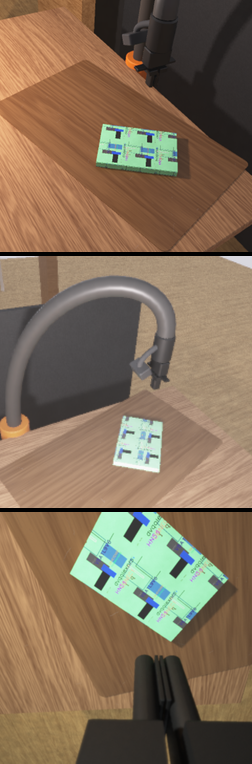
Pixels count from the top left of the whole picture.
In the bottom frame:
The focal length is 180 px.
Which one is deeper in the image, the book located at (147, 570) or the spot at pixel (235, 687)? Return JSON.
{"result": "spot at pixel (235, 687)"}
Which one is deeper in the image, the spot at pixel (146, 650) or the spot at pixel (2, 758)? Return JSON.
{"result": "spot at pixel (2, 758)"}
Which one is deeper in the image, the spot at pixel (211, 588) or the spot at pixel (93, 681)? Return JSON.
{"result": "spot at pixel (93, 681)"}
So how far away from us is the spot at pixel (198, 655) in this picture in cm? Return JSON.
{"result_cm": 34.6}
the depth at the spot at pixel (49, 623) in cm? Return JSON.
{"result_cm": 33.8}
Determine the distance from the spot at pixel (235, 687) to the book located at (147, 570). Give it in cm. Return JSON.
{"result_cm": 32.1}
